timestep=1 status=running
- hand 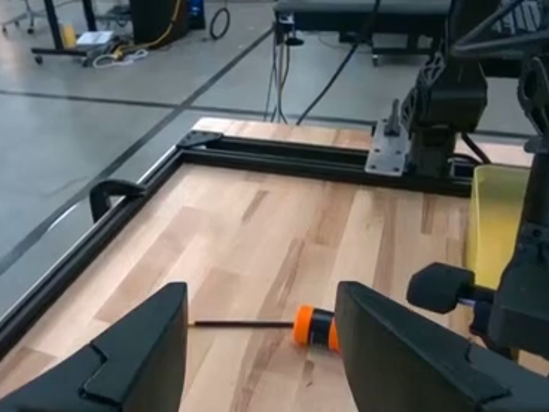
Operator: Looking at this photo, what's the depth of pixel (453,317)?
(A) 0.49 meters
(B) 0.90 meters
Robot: A
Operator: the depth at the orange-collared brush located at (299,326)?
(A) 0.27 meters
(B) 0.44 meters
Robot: B
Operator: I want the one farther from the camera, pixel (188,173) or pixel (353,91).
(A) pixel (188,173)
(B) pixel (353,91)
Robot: B
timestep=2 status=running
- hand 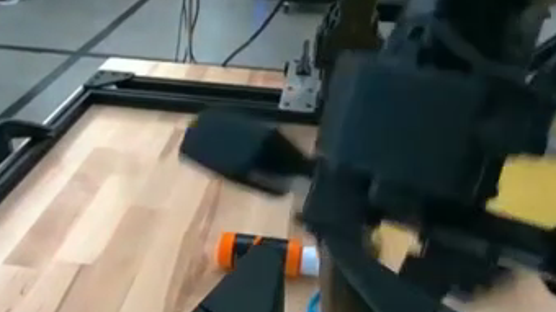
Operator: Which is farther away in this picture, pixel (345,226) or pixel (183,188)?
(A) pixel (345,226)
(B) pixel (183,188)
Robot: B
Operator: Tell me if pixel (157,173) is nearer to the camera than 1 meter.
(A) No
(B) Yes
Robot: B
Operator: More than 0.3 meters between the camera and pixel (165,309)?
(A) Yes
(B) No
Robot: A
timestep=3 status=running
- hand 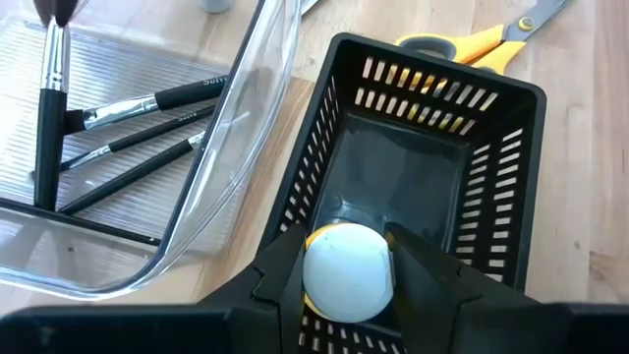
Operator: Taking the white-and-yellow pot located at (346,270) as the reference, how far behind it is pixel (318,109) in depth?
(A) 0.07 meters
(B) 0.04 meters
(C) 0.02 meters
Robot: A
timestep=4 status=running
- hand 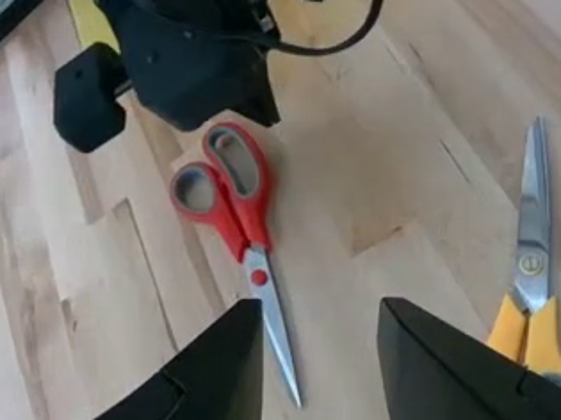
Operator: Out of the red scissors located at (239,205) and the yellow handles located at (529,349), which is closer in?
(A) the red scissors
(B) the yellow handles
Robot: B
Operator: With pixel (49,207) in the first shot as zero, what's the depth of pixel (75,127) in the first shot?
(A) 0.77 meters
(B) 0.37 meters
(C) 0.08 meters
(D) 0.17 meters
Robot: A
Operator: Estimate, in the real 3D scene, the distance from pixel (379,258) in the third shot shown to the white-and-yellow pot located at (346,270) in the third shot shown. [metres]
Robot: 0.01 meters
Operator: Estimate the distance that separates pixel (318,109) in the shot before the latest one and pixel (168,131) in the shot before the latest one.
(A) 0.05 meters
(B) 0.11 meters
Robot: B
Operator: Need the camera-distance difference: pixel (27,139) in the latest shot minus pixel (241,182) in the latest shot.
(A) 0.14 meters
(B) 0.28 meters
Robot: A
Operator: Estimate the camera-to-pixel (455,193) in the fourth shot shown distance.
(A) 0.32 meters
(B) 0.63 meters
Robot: A
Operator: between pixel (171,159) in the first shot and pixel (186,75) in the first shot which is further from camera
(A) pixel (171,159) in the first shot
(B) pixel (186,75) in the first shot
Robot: B
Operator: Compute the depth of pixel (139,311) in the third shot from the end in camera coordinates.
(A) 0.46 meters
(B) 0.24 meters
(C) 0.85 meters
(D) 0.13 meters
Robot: A
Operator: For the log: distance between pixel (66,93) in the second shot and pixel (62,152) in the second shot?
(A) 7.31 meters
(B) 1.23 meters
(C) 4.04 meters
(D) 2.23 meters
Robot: D
